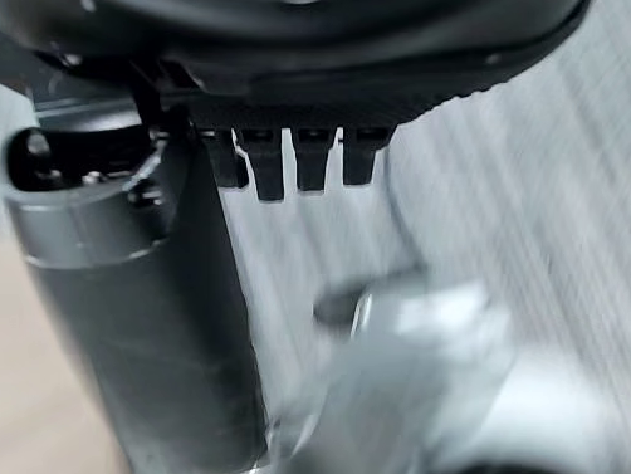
Which lies at the greater depth: the point at (170, 436) or the point at (170, 248)? Reply in plain English.
Answer:
Of the point at (170, 436) and the point at (170, 248), the more distant from the viewpoint is the point at (170, 436).
Measure the straight-line distance from the point at (170, 248) to the point at (94, 13). No need to be exact. Reply in plain English.
Answer:
Going straight from the point at (170, 248) to the point at (94, 13) covers 35 mm.
Need to know the nearer one: the point at (199, 151) or the point at (94, 13). Reply in plain English.
Answer:
Between the point at (199, 151) and the point at (94, 13), the one that comes first in depth is the point at (94, 13).
The point at (206, 328) is how far from the camera? No need to be exact. Reply in plain English.
Answer:
The image puts the point at (206, 328) at a depth of 76 mm.
